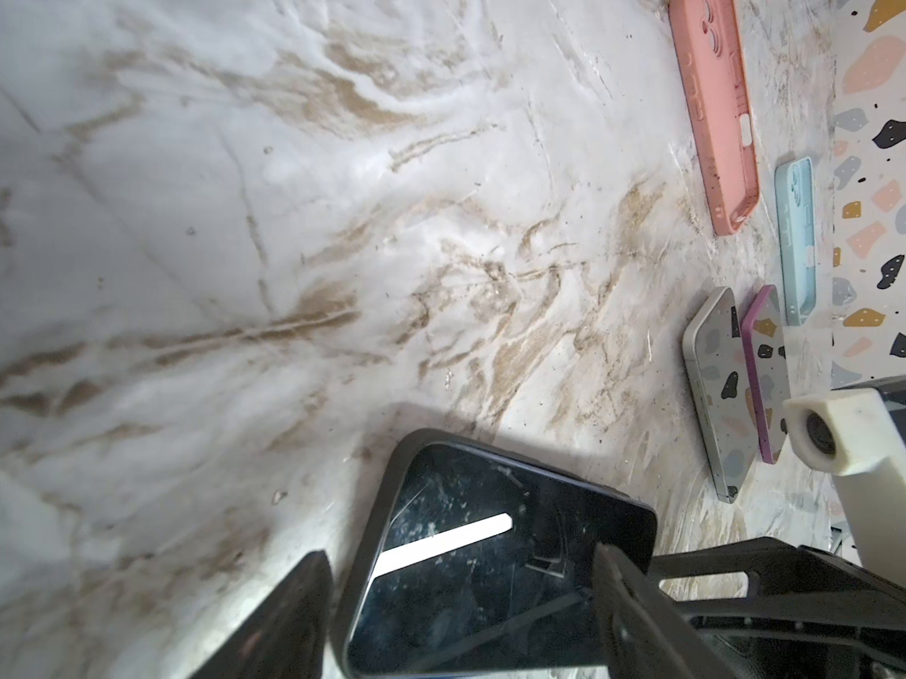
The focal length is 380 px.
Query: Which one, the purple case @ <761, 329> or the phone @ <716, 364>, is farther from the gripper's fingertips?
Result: the purple case
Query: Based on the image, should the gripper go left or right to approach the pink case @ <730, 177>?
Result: right
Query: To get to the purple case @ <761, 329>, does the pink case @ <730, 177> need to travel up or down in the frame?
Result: down
